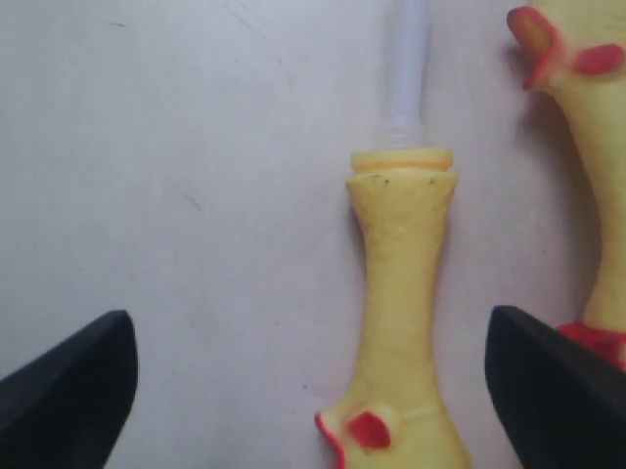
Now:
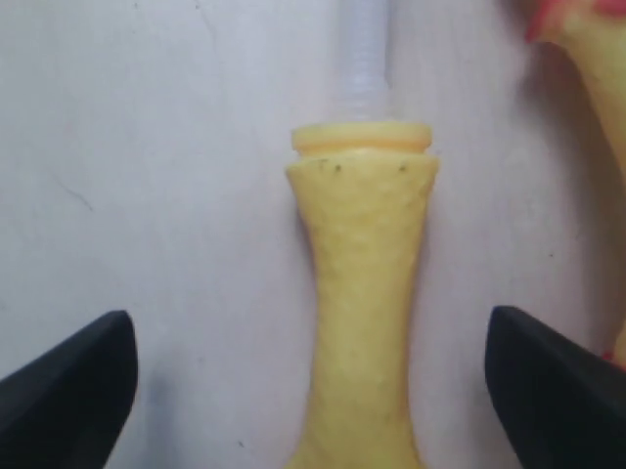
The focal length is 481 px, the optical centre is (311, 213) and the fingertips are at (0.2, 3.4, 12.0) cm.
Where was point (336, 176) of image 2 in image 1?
[385, 187]
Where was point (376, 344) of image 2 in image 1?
[410, 306]
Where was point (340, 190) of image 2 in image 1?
[387, 197]
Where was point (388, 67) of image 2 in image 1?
[422, 109]
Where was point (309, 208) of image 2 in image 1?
[363, 210]
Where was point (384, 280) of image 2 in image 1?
[417, 261]
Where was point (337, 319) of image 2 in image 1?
[383, 288]
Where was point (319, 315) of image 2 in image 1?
[368, 287]
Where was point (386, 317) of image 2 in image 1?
[418, 287]
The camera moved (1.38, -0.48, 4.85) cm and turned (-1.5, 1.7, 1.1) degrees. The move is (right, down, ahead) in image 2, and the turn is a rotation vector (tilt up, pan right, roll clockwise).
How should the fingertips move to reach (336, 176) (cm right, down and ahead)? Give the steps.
In image 1: (385, 187)
Lens distortion: small
Without the rotation = (385, 187) rotated by (1.5, -1.7, -1.1) degrees = (370, 173)
Parallax in x = 370 - 336 = 34 px
Pixels from centre = 370 - 311 = 59 px
Depth = (focal length * move right - pixels from centre * move ahead) / parallax = (481 * 1.38 - 59 * 4.85) / 34 = (663.78 - 286.15) / 34 = 377.63 / 34 = 11.1 cm
Right of the camera = (x - centre x) * depth / focal length = (336 - 311) * 11.1 / 481 = 0.6 cm
Down from the camera = (y - centre y) * depth / focal length = (176 - 213) * 11.1 / 481 = -0.9 cm
Offset = (right, down, depth) - fingertips = (0.6, -0.9, 11.1) - (0.2, 3.4, 12.0) = (0.4, -4.3, -0.9) cm
Would the fingertips close on that exact spot? no
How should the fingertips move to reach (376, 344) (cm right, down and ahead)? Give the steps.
In image 1: (410, 306)
Lens distortion: small
Without the rotation = (410, 306) rotated by (1.5, -1.7, -1.1) degrees = (396, 291)
Parallax in y = 291 - 344 = -53 px
Pixels from centre = 291 - 213 = 78 px
Depth = (focal length * move down - pixels from centre * move ahead) / parallax = (481 * (-0.48) - 78 * 4.85) / (-53) = (-230.88 - 378.3) / (-53) = -609.18 / (-53) = 11.5 cm
Right of the camera = (x - centre x) * depth / focal length = (376 - 311) * 11.5 / 481 = 1.6 cm
Down from the camera = (y - centre y) * depth / focal length = (344 - 213) * 11.5 / 481 = 3.1 cm
Offset = (right, down, depth) - fingertips = (1.6, 3.1, 11.5) - (0.2, 3.4, 12.0) = (1.4, -0.3, -0.5) cm
Would the fingertips close on that exact spot? yes
